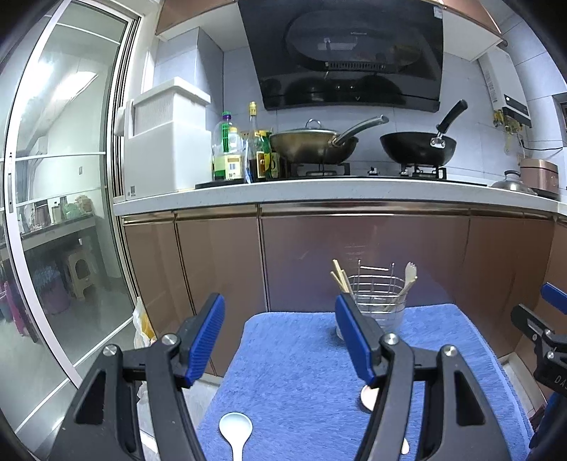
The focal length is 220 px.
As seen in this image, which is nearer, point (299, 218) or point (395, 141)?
point (299, 218)

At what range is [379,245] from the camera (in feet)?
1.564

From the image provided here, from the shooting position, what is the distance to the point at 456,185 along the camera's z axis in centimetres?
38.6

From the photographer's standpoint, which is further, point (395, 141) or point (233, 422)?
point (395, 141)

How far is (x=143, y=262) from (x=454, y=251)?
0.950 m

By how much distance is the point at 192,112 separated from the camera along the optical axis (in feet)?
1.944

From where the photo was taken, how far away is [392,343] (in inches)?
2.78

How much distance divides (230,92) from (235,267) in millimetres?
956

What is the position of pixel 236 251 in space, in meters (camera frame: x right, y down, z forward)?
(-0.114, 0.034, 0.553)

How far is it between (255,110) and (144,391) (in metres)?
1.276

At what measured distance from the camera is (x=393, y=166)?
91.1cm

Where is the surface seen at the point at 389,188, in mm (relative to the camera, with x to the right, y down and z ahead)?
(241, -112, 430)

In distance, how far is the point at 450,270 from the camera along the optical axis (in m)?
0.451

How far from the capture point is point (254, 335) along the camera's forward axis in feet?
1.560

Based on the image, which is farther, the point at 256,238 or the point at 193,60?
the point at 193,60

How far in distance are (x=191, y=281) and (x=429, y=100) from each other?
4.168 feet

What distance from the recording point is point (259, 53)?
2.177 ft

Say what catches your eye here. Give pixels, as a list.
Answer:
- glass sliding door (54,213)
- white spoon (235,431)
